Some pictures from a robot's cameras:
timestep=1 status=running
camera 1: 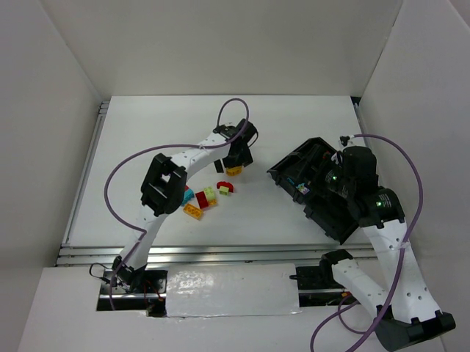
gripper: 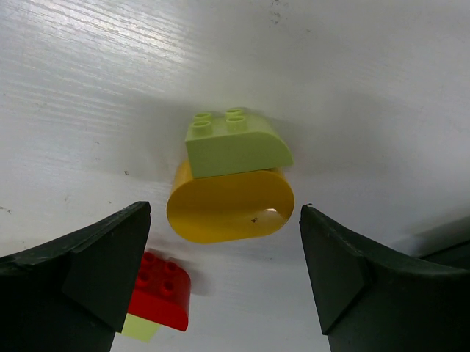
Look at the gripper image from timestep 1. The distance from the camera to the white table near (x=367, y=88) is 155 mm.
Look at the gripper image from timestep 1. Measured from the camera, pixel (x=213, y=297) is 211 mm away.
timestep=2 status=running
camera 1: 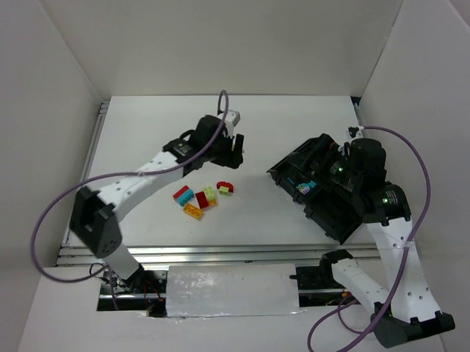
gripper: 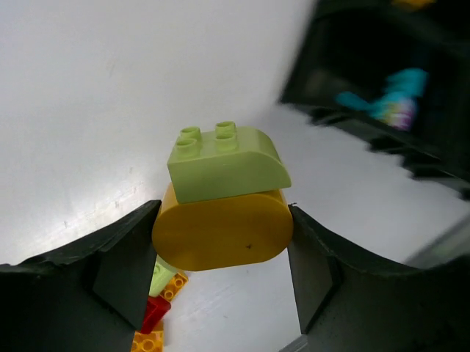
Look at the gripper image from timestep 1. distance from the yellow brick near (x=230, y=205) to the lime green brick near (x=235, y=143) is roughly 32 mm
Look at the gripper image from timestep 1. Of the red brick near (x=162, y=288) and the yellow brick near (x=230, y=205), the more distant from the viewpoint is the red brick.
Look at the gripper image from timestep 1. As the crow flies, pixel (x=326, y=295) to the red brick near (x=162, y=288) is 103 mm.
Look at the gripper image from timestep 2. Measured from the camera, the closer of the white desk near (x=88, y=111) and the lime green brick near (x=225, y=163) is the lime green brick.
